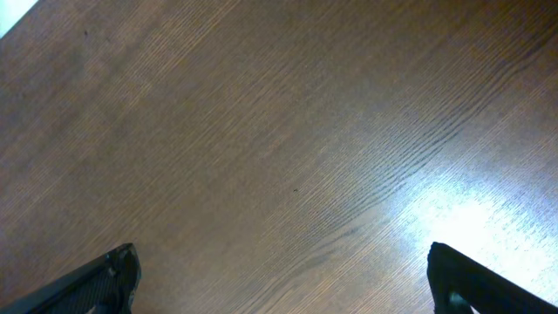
| distance camera to pixel column 348, row 120 | 31.8 centimeters |
| foreground pick, pixel column 452, row 261 vs pixel column 161, row 41 | Pixel column 452, row 261 |
| pixel column 68, row 293 distance from lens | 6.4 centimeters |
